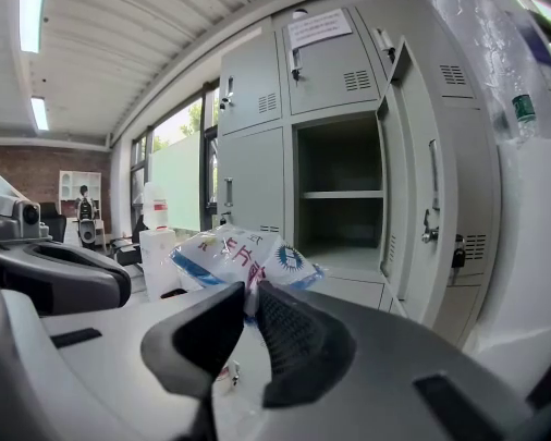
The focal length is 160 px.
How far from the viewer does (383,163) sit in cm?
36.2

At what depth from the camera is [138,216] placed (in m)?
2.60

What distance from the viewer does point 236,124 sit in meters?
0.53

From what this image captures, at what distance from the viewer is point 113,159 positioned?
2520 millimetres

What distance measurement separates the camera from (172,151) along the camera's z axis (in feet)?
6.23

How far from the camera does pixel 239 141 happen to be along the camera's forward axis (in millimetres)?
538

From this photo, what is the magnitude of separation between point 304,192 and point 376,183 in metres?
0.38

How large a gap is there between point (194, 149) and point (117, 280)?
79.95 inches

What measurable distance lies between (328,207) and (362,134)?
38.6 cm

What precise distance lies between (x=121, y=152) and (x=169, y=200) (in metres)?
1.99

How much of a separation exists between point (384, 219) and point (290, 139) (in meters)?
0.34

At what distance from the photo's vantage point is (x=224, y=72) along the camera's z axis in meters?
0.53

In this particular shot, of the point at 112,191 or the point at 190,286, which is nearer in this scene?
the point at 190,286

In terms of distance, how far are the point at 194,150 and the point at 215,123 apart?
1.346 ft

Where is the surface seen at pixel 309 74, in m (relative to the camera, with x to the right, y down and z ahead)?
(0.120, -0.444, 0.395)

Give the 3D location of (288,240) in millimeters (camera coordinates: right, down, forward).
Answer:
(38, 60, 504)

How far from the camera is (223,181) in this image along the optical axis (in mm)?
590

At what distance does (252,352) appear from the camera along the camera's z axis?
0.59 meters

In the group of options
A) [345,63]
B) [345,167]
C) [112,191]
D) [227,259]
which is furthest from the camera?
[112,191]

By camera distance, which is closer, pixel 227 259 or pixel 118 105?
pixel 227 259

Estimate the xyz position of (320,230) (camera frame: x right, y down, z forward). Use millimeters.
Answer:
(237, 53, 865)

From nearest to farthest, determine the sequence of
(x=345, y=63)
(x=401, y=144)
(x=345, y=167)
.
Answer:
(x=401, y=144)
(x=345, y=63)
(x=345, y=167)
